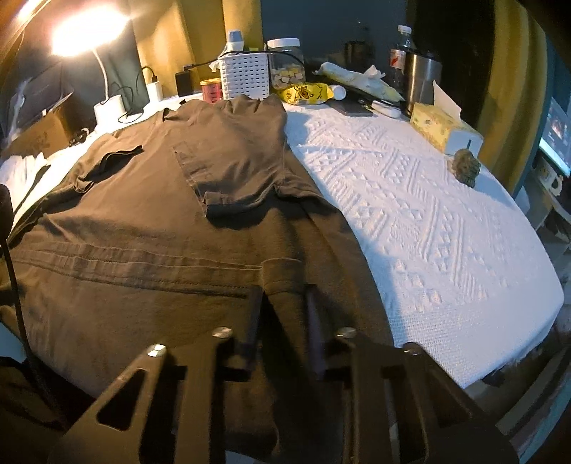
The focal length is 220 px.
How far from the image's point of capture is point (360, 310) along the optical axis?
116mm

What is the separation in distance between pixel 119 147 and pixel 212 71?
0.289 m

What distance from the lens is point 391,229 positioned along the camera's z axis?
0.540 ft

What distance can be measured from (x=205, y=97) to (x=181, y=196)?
343 mm

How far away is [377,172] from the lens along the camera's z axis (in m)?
0.218

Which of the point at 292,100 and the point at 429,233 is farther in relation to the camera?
the point at 292,100

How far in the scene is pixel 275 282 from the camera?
0.121m

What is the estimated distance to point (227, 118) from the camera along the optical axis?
0.278 metres

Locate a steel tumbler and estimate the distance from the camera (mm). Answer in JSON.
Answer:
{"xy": [421, 82], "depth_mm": 299}

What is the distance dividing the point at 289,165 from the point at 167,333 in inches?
6.87

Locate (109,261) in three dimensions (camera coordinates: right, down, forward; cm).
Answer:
(-14.0, 2.2, 13.7)

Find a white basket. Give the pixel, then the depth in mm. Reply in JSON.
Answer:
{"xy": [246, 77], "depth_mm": 346}

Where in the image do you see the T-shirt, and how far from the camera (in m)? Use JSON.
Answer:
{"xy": [161, 221], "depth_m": 0.167}

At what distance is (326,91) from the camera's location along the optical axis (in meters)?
0.365

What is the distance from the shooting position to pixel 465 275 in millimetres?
130

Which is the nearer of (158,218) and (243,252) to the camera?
(243,252)

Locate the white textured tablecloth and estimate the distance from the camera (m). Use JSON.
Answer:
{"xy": [410, 214], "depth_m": 0.175}

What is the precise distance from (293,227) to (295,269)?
0.041m

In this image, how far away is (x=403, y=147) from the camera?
0.866 ft

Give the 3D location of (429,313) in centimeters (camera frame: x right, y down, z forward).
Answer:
(9.7, 5.3, 11.6)

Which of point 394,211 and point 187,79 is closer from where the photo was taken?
point 394,211

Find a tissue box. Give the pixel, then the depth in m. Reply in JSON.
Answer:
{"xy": [443, 129], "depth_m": 0.245}
